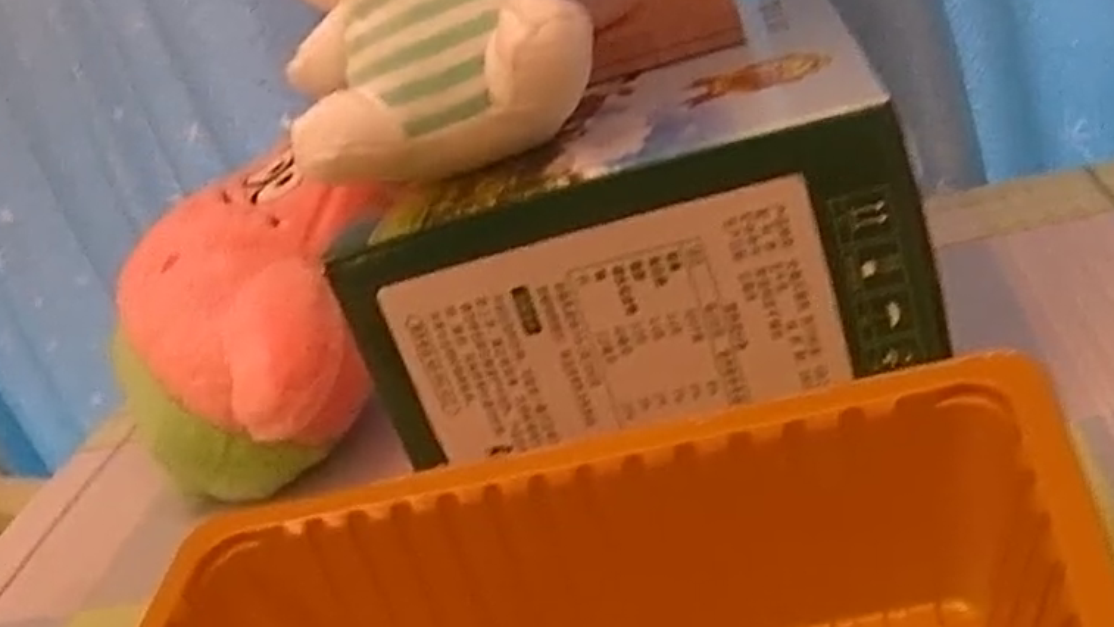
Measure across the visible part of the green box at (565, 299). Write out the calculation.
True size ≈ 20.2 cm
Edge pixels: (374, 381), (905, 155)
Size in pixels = √((905 - 374)² + (381 - 155)²) = 577 px
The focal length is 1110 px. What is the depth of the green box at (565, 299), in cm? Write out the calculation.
Distance = focal length × true size / size in pixels = 1110 × 20.2 / 577 = 38.9 cm
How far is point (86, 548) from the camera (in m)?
0.530
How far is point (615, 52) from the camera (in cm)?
46.0
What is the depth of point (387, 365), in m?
0.393
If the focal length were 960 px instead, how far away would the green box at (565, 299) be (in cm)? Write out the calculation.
Distance = focal length × true size / size in pixels = 960 × 20.2 / 577 = 33.6 cm
